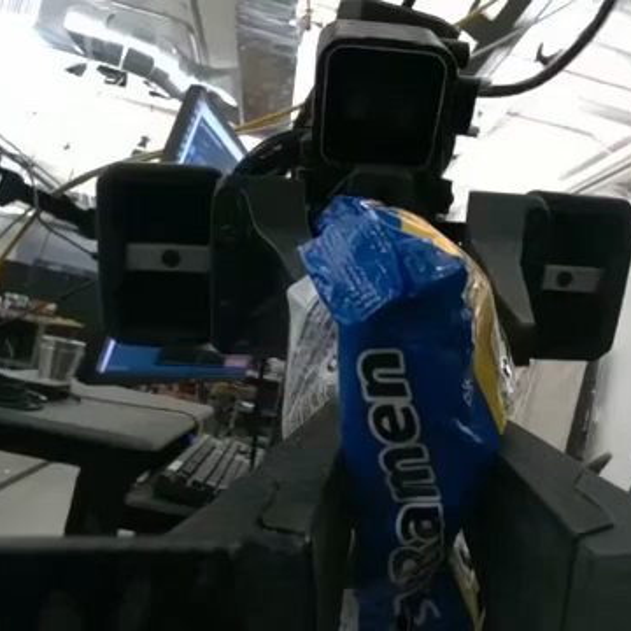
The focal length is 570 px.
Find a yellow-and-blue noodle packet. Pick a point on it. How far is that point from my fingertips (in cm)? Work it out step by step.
Where the fingertips would meet: at (404, 420), depth ≈ 11.0 cm
Yellow-and-blue noodle packet: at (404, 288), depth ≈ 7.6 cm
Forward = object depth − fingertip depth = 7.6 − 11.0 = -3.4 cm
Right of the fingertips ≈ -0.3 cm
Down from the fingertips ≈ -2.3 cm
Distance = √(forward² + right² + down²) = √((-3.4)² + (-0.3)² + (-2.3)²) = 4.1 cm
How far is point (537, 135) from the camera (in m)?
3.712
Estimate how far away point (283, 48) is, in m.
2.941
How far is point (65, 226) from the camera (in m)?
1.018
